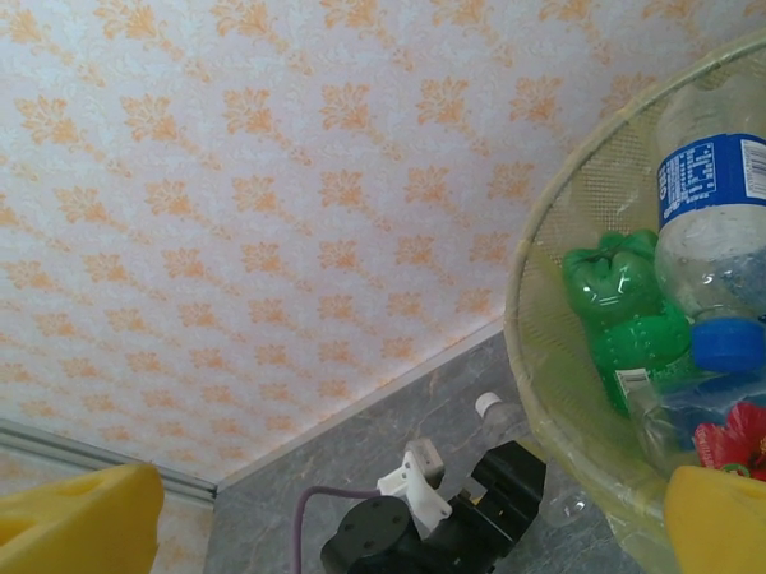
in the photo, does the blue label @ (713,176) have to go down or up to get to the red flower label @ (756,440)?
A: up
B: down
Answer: B
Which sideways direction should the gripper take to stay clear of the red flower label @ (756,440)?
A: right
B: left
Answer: B
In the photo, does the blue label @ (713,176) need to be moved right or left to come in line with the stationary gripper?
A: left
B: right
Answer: A
